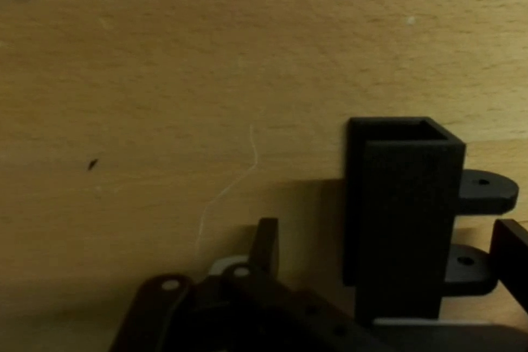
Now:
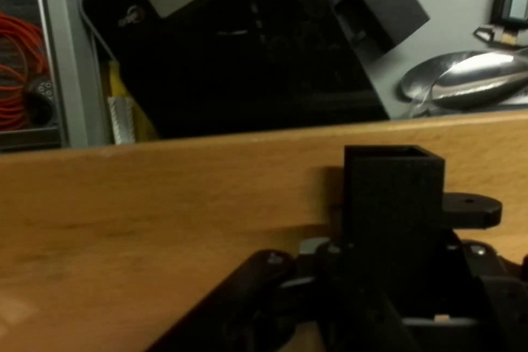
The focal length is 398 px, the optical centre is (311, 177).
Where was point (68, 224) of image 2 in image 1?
out of view
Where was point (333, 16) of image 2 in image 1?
out of view
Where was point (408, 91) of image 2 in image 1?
out of view
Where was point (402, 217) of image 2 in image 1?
moved
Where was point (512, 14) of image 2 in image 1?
out of view
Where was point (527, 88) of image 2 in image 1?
out of view
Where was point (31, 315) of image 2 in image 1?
out of view
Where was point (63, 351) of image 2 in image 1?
[46, 104]
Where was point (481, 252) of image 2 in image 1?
on the gripper
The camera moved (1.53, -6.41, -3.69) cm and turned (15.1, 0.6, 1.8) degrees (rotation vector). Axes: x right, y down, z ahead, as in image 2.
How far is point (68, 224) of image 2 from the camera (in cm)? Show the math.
Match in image 1: out of view, so can't triangulate
Depth by eye ≈ 17.3 cm
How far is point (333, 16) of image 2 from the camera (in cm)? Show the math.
Match in image 1: out of view, so can't triangulate
Depth by eye ≈ 28.3 cm
